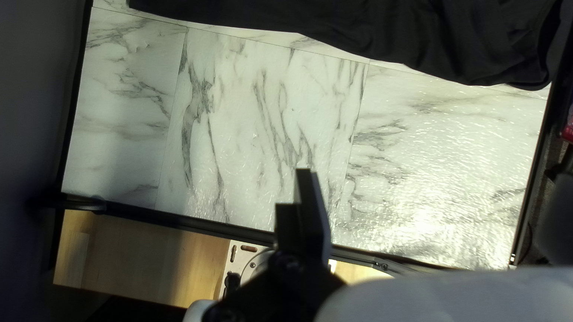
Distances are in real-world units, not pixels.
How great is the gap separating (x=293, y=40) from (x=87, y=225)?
46.6 centimetres

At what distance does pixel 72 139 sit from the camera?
0.648m

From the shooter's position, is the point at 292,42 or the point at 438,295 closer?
the point at 438,295

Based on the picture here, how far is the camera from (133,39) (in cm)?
65.6

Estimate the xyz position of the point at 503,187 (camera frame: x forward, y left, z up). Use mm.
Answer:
(711, -369, -47)

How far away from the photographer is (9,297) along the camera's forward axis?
60.5 cm

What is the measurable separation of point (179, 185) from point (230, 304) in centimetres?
59.7

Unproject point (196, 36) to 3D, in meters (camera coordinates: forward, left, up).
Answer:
(0.665, 0.148, 0.204)

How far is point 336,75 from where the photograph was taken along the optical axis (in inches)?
26.99

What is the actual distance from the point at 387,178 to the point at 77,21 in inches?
22.47

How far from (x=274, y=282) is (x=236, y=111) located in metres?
0.590

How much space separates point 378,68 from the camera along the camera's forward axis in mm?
691

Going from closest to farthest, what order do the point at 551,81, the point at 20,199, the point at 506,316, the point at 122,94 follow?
1. the point at 506,316
2. the point at 20,199
3. the point at 122,94
4. the point at 551,81

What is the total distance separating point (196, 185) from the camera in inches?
26.31

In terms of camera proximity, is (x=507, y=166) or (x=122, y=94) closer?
(x=122, y=94)

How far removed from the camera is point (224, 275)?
0.682m

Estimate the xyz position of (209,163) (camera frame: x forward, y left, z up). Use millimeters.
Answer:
(670, 129, -5)

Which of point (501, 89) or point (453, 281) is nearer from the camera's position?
point (453, 281)

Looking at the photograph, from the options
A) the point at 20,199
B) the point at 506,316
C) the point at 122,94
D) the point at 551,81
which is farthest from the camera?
the point at 551,81

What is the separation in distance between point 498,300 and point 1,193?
643 millimetres

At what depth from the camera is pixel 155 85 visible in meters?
0.660

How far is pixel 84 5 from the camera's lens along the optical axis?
0.646 meters

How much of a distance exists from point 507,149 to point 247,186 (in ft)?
1.457
